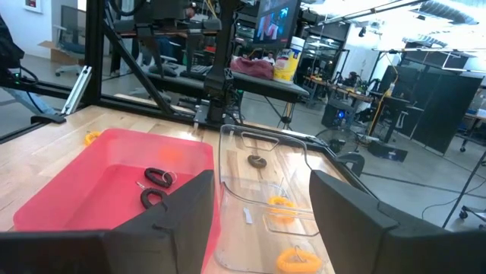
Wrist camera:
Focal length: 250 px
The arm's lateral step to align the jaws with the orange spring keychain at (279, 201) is 5.6 cm to the right.
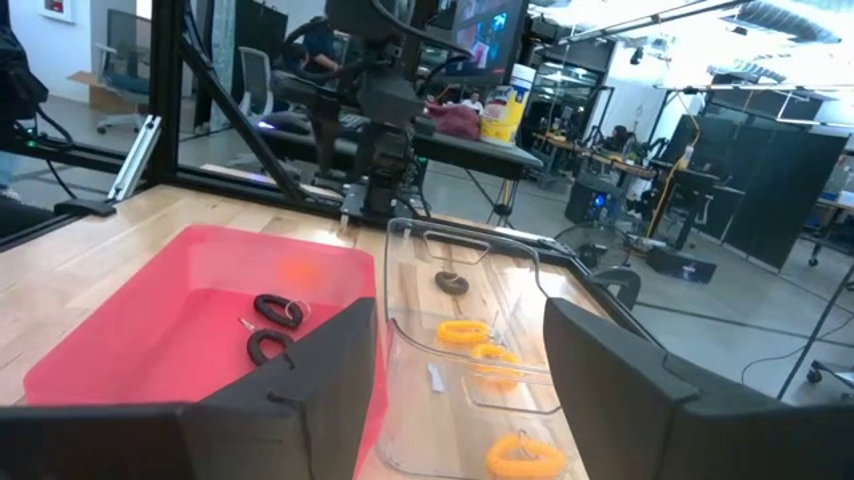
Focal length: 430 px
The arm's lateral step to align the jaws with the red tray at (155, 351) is 23.0 cm to the left.
